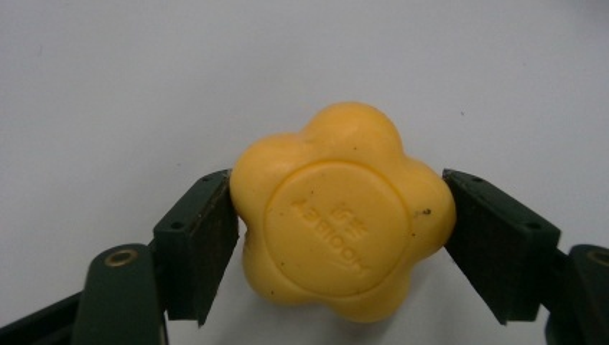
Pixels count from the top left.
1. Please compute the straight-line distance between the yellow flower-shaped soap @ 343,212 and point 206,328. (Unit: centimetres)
7.7 cm
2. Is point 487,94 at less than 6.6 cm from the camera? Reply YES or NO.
NO
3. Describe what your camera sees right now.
A yellow, five-lobed flower-shaped object, which looks like a bar of soap, sits between the two dark jaws of my gripper. It has a round centre with faint lettering and a few small dark specks. The background is a plain, pale grey-white surface.
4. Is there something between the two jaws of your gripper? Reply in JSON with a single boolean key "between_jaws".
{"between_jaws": true}
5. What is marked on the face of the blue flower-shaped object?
It's yellow, not blue; it has lettering.
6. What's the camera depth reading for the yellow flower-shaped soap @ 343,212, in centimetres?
7.0 cm
